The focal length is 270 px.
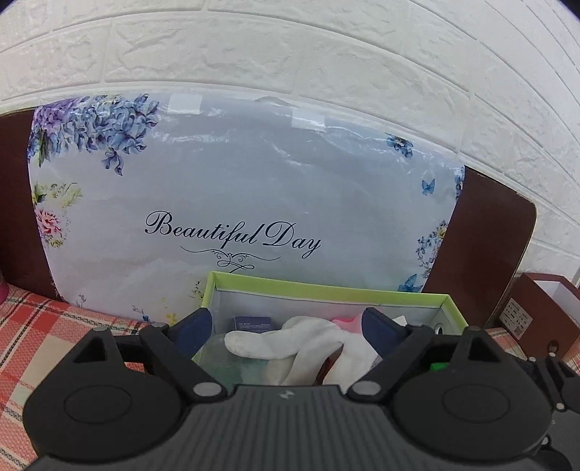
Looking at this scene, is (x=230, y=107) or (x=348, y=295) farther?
(x=348, y=295)

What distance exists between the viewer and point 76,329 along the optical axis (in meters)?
0.240

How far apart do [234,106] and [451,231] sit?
0.272 meters

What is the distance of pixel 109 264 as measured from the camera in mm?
253

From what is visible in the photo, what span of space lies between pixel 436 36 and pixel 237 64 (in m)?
0.216

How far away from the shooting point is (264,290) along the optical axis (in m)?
0.264

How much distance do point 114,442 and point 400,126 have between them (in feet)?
0.991

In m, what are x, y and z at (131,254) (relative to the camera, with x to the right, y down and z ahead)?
(-0.163, 0.010, 0.250)

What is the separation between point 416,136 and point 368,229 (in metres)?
0.116

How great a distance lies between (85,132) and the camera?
0.186m

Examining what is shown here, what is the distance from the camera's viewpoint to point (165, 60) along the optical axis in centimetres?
18.8

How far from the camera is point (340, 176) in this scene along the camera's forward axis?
237 millimetres

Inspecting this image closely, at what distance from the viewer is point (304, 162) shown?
22.7cm

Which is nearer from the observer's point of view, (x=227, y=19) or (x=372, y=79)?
(x=227, y=19)

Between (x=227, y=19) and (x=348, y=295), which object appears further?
(x=348, y=295)

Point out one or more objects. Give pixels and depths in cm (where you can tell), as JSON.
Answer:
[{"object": "light-green open box", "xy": [326, 287], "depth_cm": 26.7}, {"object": "white glove", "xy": [285, 342], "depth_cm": 20.1}, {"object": "large floral bag", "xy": [235, 203], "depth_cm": 23.7}, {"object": "brown carton", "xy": [537, 315]}, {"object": "plaid cover", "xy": [44, 325]}]

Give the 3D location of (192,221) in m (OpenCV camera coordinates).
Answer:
(-0.087, -0.022, 0.241)

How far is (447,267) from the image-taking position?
30.4cm
